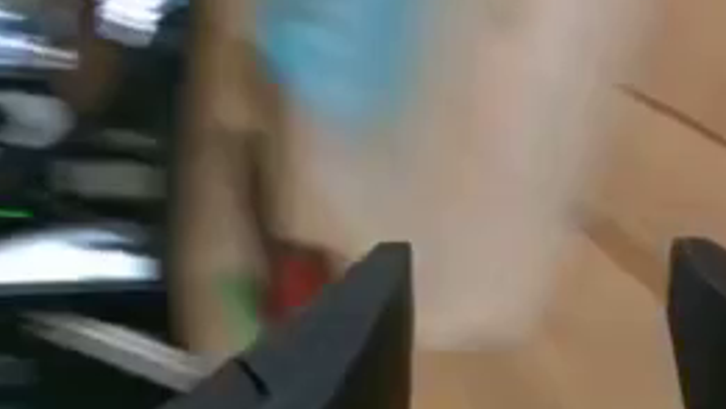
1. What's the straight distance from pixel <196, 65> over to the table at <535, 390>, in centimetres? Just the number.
51.4
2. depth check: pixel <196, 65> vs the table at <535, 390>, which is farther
pixel <196, 65>
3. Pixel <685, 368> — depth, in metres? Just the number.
0.099
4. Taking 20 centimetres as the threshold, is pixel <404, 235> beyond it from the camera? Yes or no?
yes
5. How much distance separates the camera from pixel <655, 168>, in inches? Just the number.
8.9
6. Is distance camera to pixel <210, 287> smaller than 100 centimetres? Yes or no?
yes
